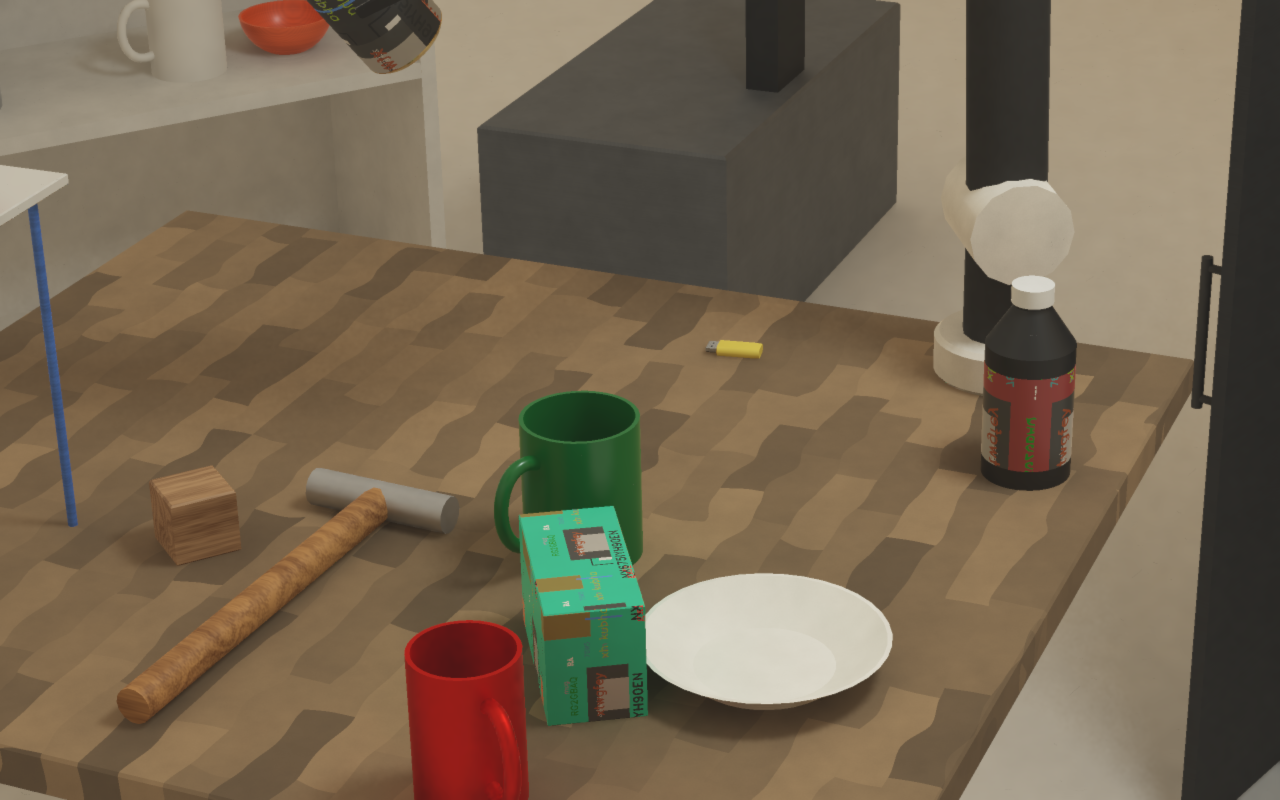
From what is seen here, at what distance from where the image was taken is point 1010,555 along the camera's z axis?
185.3cm

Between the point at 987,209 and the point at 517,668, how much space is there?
2.088 ft

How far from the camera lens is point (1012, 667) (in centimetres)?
172.2

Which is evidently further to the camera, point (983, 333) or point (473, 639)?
point (983, 333)

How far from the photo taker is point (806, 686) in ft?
5.57

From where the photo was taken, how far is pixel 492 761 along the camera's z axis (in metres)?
1.56

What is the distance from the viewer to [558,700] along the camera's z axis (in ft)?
5.46

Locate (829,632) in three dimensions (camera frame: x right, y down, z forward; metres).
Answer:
(0.122, 0.150, 1.750)

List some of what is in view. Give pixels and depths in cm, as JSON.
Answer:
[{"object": "cube", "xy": [195, 515], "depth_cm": 185.5}, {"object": "box", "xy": [583, 616], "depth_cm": 164.1}]

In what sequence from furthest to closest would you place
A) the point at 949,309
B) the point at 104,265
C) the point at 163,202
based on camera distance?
the point at 949,309 → the point at 163,202 → the point at 104,265

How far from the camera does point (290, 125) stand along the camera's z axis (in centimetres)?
324.0

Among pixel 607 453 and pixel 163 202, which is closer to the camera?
pixel 607 453

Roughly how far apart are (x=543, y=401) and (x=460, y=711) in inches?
14.30

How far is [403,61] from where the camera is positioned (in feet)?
6.29

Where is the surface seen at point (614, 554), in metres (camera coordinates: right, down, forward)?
(-0.016, 0.097, 1.703)

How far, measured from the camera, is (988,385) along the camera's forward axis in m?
1.93

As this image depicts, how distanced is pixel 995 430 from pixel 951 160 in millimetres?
2609

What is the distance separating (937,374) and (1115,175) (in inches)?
94.27
